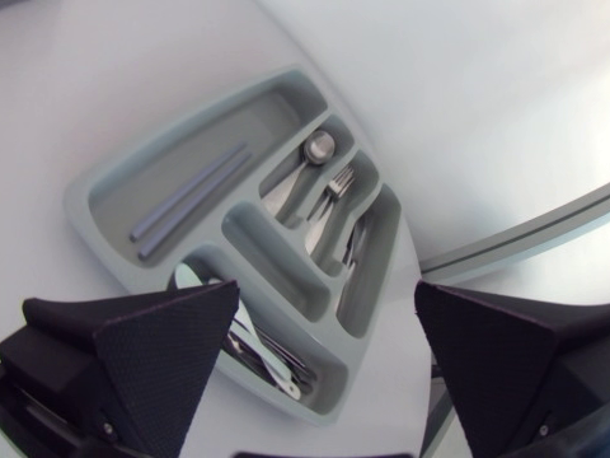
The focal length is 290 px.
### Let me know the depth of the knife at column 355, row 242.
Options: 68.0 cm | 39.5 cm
39.5 cm

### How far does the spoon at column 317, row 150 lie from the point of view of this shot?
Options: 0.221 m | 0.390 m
0.390 m

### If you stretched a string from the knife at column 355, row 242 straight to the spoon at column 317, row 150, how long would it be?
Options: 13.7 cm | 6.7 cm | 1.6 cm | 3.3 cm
13.7 cm

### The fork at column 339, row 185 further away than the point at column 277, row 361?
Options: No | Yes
Yes

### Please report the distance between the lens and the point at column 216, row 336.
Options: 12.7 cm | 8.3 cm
8.3 cm

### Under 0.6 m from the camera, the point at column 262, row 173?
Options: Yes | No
Yes

